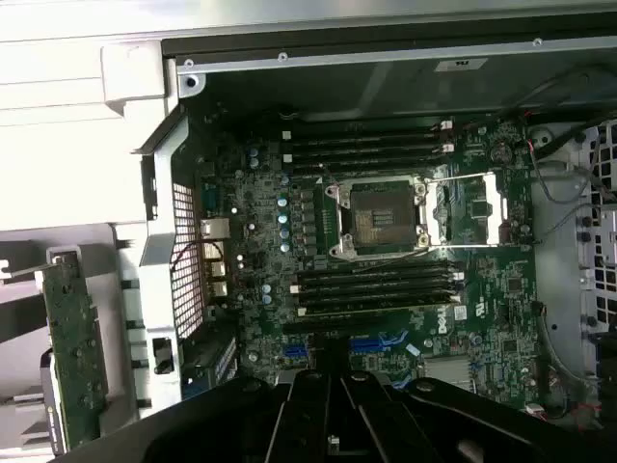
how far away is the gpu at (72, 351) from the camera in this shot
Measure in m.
0.303 m

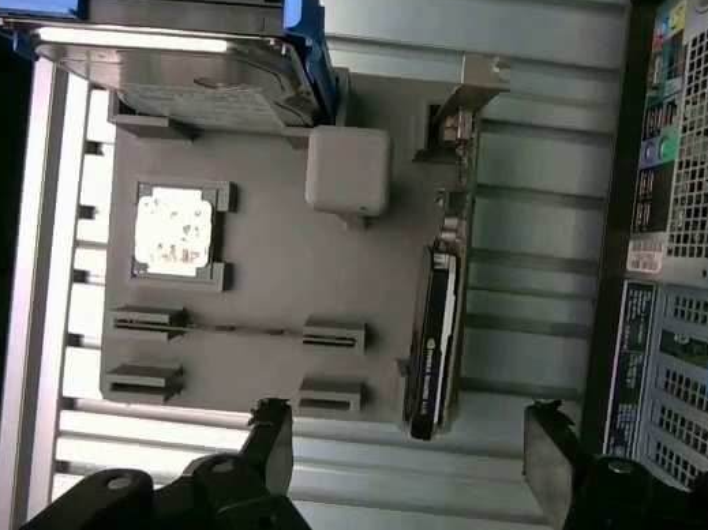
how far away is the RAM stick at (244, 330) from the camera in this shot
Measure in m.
0.316 m

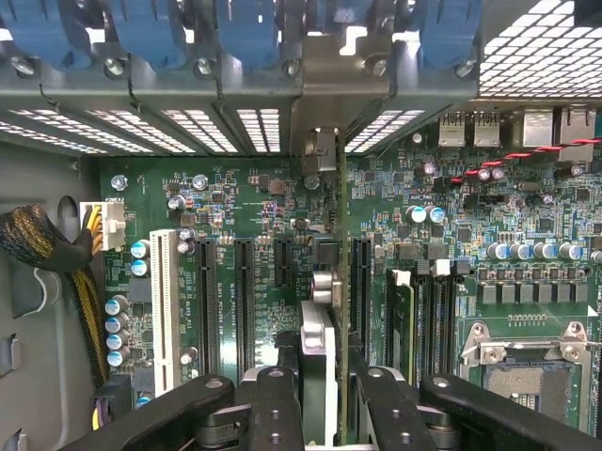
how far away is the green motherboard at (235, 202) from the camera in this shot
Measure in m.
0.193 m

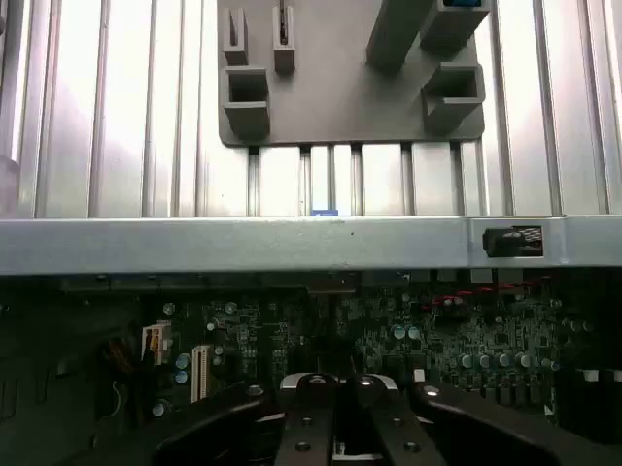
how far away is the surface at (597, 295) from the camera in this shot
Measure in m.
0.269 m

